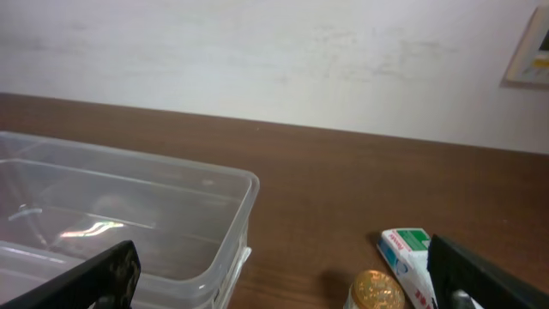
**The gold-capped jar should sit in the middle of the final image. Trimming is not allowed, only adding canvas: which side, right or left?**
Right

**To push the gold-capped jar away from the gripper, which side of it should your hand go on, right or left, as seen from the camera?**
Left

**If this photo were rotated 180 degrees, which side would the container @ x=90, y=196 be on, right or left?**
Right

**Moving sideways at a steady speed, the container @ x=90, y=196 would exit the picture quickest by heading which way, right or left?**
Left

